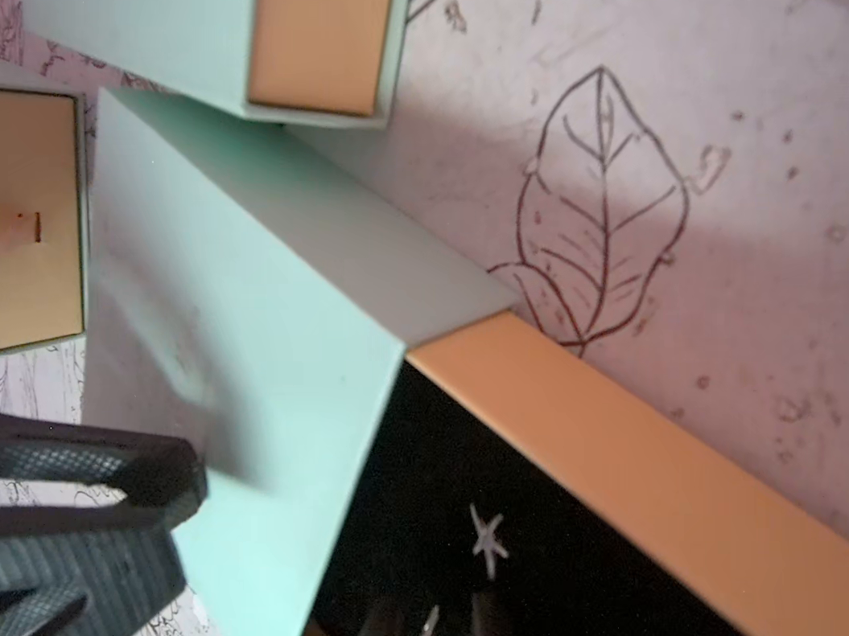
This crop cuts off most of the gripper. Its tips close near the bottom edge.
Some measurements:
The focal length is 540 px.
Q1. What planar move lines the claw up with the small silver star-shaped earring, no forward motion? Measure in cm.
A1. 0.8 to the right and 1.4 up

